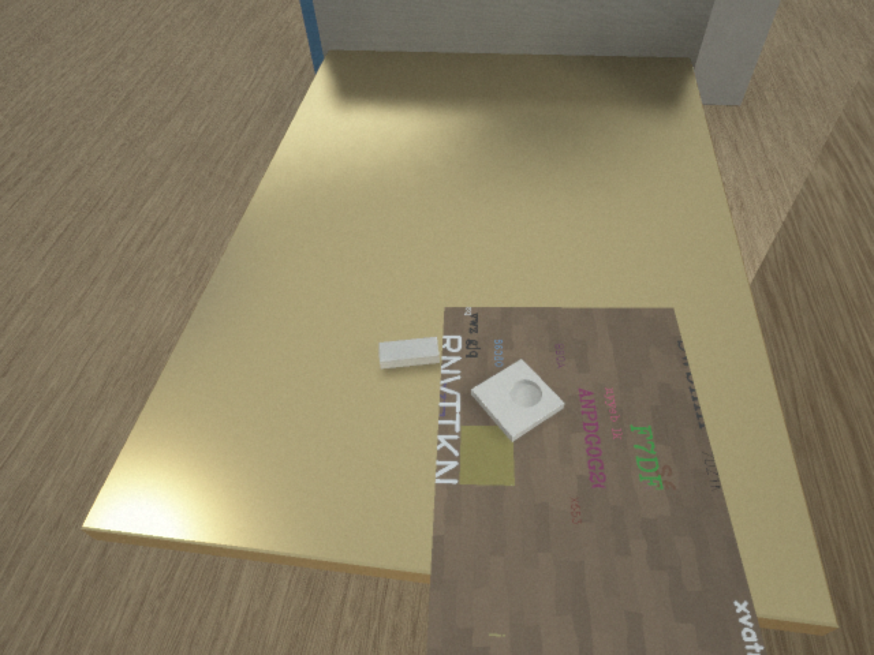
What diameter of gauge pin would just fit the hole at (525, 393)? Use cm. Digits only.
3
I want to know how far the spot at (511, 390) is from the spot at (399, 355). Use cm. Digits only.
11
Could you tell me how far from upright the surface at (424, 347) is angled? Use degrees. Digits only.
90
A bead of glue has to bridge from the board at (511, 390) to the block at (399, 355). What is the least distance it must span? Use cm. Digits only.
5
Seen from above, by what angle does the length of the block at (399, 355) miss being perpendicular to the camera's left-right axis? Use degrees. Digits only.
88
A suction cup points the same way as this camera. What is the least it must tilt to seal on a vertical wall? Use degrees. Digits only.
51
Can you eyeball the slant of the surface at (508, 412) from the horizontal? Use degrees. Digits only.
0
